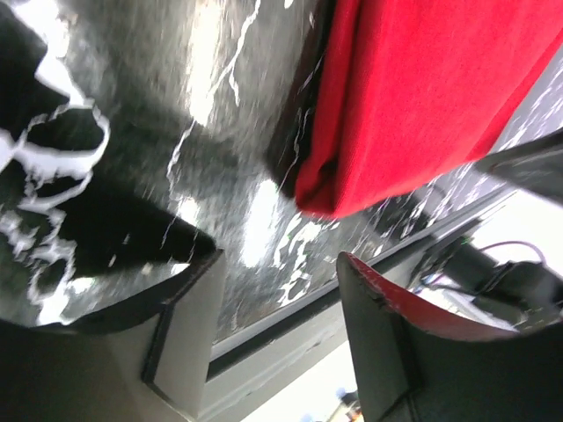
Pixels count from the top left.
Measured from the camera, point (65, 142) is 84 millimetres away.
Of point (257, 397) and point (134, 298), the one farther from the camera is point (257, 397).
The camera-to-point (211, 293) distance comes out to 130 millimetres.
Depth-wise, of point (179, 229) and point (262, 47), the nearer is point (262, 47).
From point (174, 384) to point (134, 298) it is 25 millimetres.
